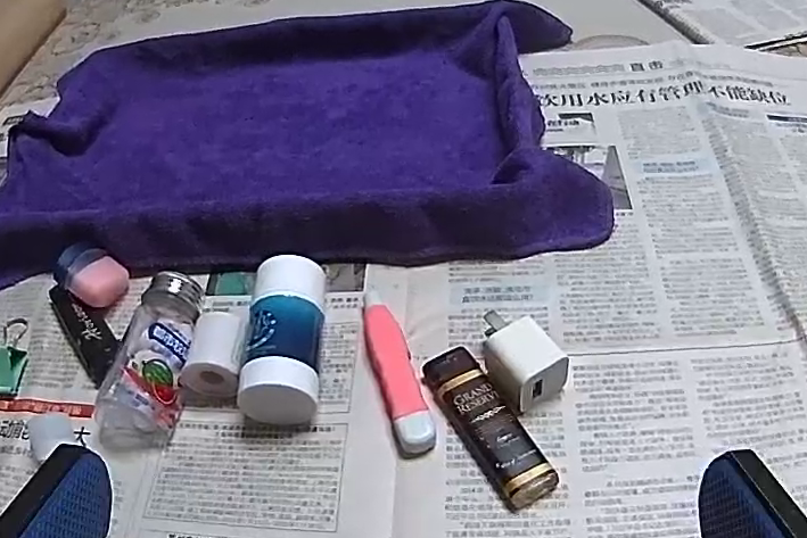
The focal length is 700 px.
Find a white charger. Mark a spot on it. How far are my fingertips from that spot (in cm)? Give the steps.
Where the fingertips would meet: at (411, 447), depth ~ 12.9 cm
White charger: at (527, 362), depth ~ 29.0 cm
Forward = object depth - fingertip depth = 29.0 - 12.9 = 16.1 cm
Right of the fingertips ~ 5.0 cm
Down from the fingertips ~ 0.9 cm
Total distance = sqrt(forward**2 + right**2 + down**2) = sqrt(16.1**2 + 5.0**2 + 0.9**2) = 16.9 cm
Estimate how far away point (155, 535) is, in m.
0.27
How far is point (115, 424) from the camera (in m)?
0.31
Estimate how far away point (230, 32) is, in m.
0.51
